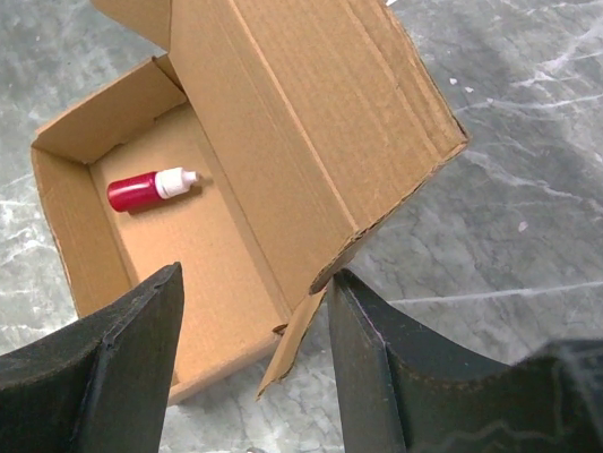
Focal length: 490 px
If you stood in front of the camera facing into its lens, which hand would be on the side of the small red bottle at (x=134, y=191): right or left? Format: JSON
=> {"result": "right"}
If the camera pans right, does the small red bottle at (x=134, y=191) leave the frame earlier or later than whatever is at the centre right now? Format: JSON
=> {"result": "earlier"}
